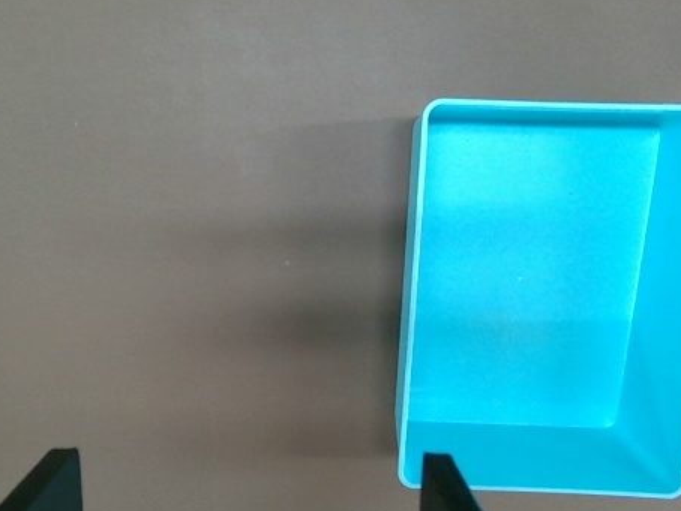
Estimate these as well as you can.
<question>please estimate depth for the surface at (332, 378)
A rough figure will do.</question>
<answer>58 cm.</answer>
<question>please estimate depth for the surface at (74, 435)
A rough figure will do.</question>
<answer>59 cm.</answer>
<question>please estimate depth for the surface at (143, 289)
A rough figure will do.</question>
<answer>56 cm.</answer>
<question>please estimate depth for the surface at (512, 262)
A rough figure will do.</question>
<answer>56 cm.</answer>
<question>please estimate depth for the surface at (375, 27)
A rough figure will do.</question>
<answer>52 cm.</answer>
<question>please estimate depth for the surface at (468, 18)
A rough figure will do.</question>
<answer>52 cm.</answer>
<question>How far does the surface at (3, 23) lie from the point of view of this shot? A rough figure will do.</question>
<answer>50 cm.</answer>
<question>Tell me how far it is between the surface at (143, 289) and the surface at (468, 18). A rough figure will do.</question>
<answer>39 cm.</answer>
